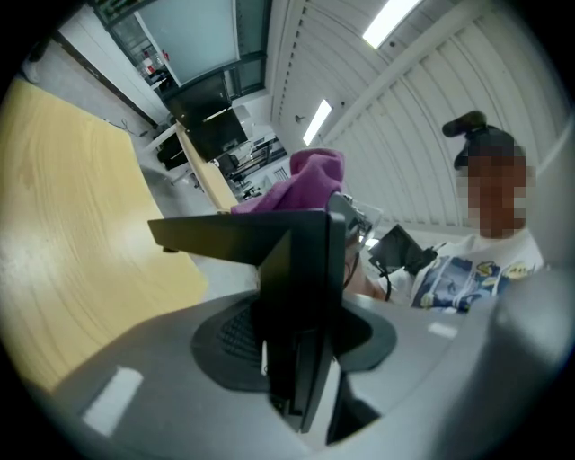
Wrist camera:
Measure the straight-line distance from pixel (186, 154) to the cloth seen at (305, 179). Answer in mm. Roughly is fine. Just the number.
=> 1246
Measure the straight-line distance from pixel (339, 122) to pixel (236, 185). Answer in mm. Roughly is fine. Just the number.
=> 3590
Measure the straight-line distance from pixel (333, 277) to pixel (293, 216). Answer in mm. Roughly is fine. Just the number.
=> 43
Measure the straight-line distance from pixel (396, 119) to pixel (312, 223). Answer in mm. Roughly is fine. Just the number.
=> 1950
Does the camera see the cloth seen at (305, 179) from a shorter distance than pixel (312, 223)?
=> No.
